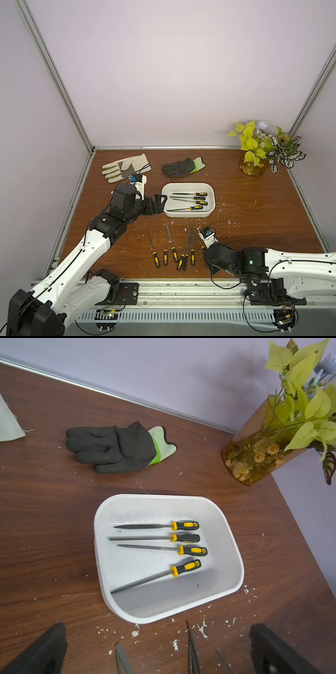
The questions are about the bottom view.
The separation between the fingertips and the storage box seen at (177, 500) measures 9.6 inches.
